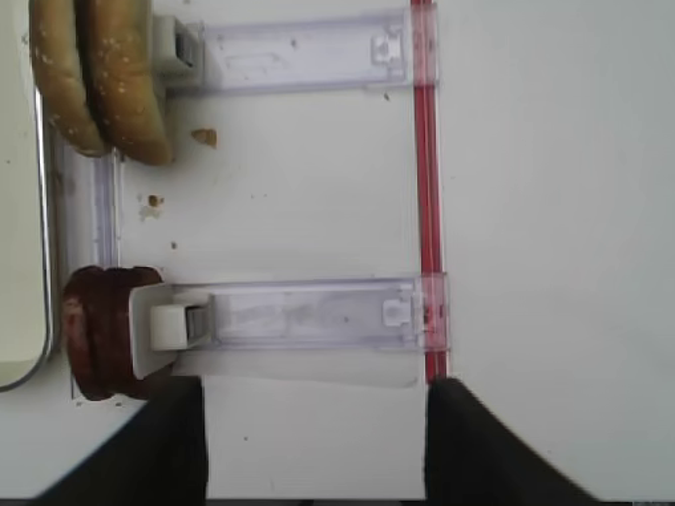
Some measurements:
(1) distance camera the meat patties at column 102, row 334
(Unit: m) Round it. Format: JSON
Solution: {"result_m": 0.27}
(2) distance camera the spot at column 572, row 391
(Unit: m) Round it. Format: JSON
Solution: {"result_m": 0.32}
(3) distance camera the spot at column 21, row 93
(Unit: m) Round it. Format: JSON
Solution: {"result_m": 0.33}
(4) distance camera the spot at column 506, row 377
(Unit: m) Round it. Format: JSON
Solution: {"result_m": 0.32}
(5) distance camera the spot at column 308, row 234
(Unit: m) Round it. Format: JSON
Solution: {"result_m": 0.32}
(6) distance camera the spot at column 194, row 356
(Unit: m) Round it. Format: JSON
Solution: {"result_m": 0.33}
